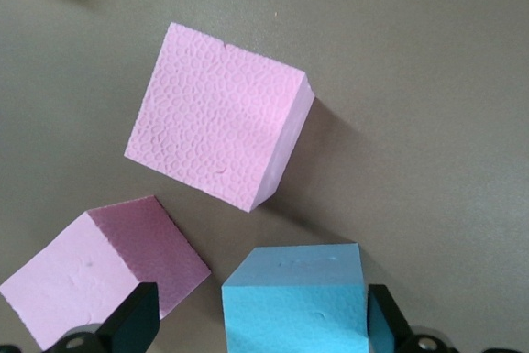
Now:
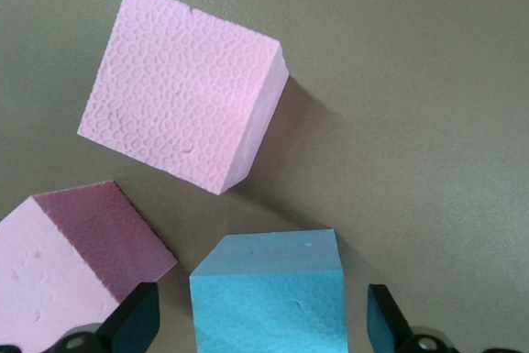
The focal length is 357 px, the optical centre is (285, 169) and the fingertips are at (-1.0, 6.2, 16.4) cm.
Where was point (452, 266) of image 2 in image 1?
[476, 282]
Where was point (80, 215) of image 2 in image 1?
[126, 229]
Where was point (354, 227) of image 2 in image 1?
[378, 242]
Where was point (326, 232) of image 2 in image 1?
[351, 246]
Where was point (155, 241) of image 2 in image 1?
[191, 253]
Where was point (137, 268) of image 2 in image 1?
[175, 278]
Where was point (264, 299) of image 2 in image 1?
[290, 310]
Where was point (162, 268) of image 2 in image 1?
[197, 278]
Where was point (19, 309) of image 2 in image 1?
[74, 312]
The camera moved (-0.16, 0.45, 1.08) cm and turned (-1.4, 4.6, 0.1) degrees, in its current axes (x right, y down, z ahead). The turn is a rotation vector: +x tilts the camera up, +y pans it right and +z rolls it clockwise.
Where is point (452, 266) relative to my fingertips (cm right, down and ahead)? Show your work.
Match in image 1: (476, 282)
Lens distortion: small
Corrected for the turn = (476, 282) rotated by (1.4, -4.6, -0.1) degrees = (440, 268)
Parallax in x = 440 - 452 = -12 px
Pixels from centre = 440 - 285 = 155 px
Depth = (focal length · move right - pixels from centre · move ahead) / parallax = (357 · (-0.16) - 155 · 1.08) / (-12) = (-57.12 - 167.4) / (-12) = -224.52 / (-12) = 18.7 cm
Right of the camera = (x - centre x) · depth / focal length = (452 - 285) · 18.7 / 357 = 8.7 cm
Down from the camera = (y - centre y) · depth / focal length = (266 - 169) · 18.7 / 357 = 5.1 cm
From the fingertips = (right, down, depth) - fingertips = (8.7, 5.1, 18.7) - (-1.0, 6.2, 16.4) = (9.7, -1.1, 2.3) cm
Between the fingers? no
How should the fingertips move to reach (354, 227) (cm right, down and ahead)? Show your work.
Match in image 1: (378, 242)
Lens distortion: small
Corrected for the turn = (378, 242) rotated by (1.4, -4.6, -0.1) degrees = (348, 232)
Parallax in x = 348 - 354 = -6 px, too small to triangulate
Depth by eye ≈ 19.1 cm
Right of the camera = (x - centre x) · depth / focal length = (354 - 285) · 19.1 / 357 = 3.7 cm
Down from the camera = (y - centre y) · depth / focal length = (227 - 169) · 19.1 / 357 = 3.1 cm
From the fingertips = (right, down, depth) - fingertips = (3.7, 3.1, 19.1) - (-1.0, 6.2, 16.4) = (4.7, -3.1, 2.7) cm
Between the fingers? no
